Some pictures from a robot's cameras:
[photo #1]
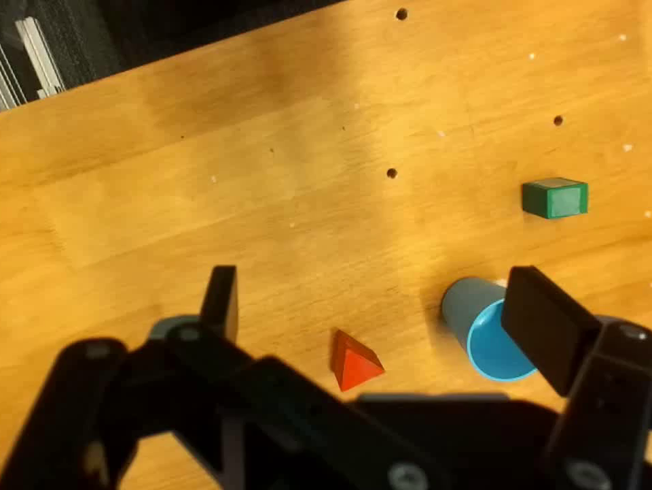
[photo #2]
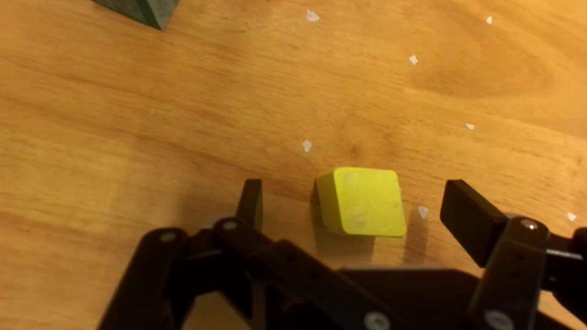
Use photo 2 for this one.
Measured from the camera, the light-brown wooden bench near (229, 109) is 7 inches away.
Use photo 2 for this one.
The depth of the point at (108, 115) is 7 inches.
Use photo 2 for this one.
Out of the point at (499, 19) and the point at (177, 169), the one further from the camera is the point at (499, 19).
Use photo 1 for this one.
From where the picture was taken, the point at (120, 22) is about 45 inches away.
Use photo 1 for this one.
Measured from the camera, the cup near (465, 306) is 18 inches away.
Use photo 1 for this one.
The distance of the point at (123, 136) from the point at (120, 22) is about 35 inches.
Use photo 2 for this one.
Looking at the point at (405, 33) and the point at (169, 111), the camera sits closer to the point at (169, 111).
